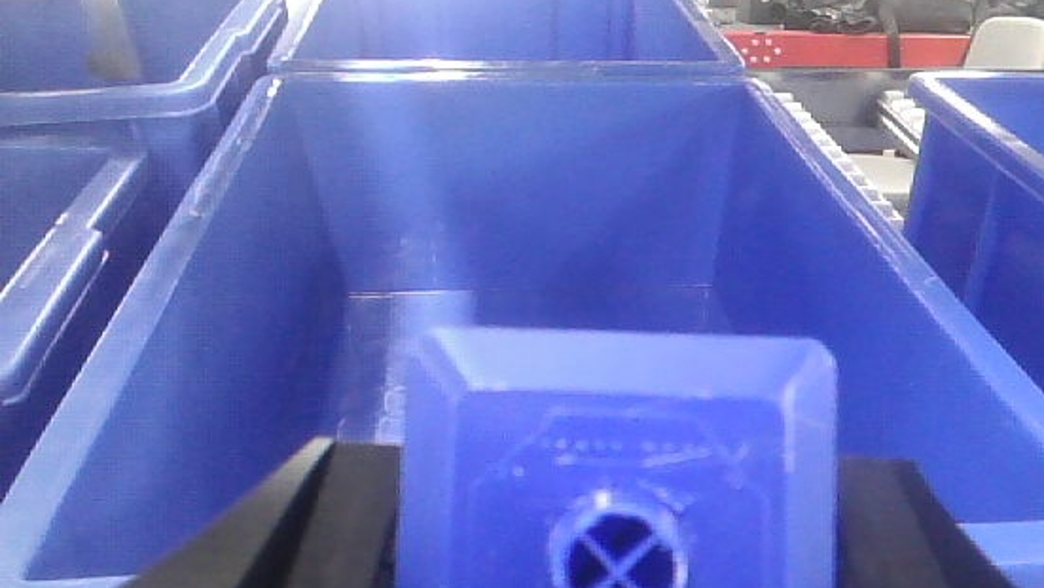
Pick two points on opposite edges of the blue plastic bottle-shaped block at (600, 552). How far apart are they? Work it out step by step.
Actual span: about 4.2 cm
Endpoints: (400, 548), (832, 558)
Span in pixels = sqrt((832 - 400)^2 + (558 - 548)^2) = 432 px
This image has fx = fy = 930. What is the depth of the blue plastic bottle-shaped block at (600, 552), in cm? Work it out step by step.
Distance from the camera = focal length * actual span / span in pixels = 930 * 4.2 / 432 = 9.0 cm
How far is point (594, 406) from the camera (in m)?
0.087
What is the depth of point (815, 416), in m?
0.090
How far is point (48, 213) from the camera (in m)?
0.544
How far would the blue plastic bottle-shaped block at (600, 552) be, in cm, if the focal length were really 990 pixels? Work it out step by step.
Distance from the camera = focal length * actual span / span in pixels = 990 * 4.2 / 432 = 9.6 cm
